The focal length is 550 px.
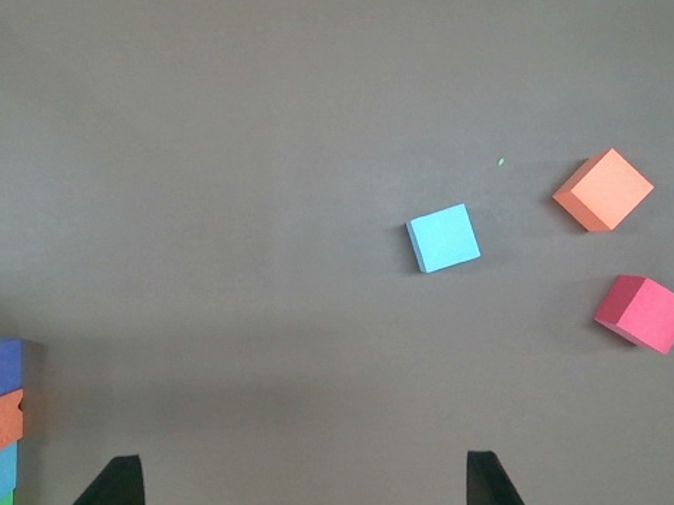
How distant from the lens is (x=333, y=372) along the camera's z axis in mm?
635

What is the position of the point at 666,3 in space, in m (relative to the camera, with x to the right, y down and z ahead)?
(0.372, -0.281, 0.615)

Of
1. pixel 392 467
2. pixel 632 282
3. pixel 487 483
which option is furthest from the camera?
pixel 392 467

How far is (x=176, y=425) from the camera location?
0.643 meters

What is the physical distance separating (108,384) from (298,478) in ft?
0.824

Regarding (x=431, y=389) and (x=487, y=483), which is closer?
(x=487, y=483)

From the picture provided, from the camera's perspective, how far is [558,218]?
622mm

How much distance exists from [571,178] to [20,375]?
678 millimetres

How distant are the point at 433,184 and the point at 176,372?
372mm

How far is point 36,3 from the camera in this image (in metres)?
0.650

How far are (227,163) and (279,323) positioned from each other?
19.6 cm

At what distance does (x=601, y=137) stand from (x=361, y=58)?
287 mm

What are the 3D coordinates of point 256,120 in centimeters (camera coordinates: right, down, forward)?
(-9.2, -15.2, 63.8)

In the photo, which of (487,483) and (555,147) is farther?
(555,147)

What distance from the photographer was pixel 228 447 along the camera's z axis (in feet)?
2.102

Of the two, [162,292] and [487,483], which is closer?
[487,483]

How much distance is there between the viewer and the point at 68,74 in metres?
0.648

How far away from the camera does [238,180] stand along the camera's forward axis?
639 millimetres

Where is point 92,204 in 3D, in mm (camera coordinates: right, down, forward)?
(-288, -56, 647)

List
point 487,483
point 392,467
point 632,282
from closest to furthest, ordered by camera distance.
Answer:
point 487,483 → point 632,282 → point 392,467

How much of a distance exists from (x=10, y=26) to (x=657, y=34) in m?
0.750

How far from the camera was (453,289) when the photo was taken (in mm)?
628

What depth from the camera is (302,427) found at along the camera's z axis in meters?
0.637
